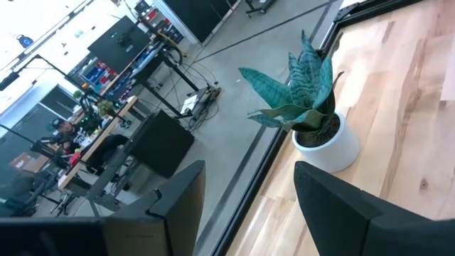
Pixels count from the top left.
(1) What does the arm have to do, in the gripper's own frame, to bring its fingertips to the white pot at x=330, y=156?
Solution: 162 millimetres to the right, 122 millimetres down, 258 millimetres forward
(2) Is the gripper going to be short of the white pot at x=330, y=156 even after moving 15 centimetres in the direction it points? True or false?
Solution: true
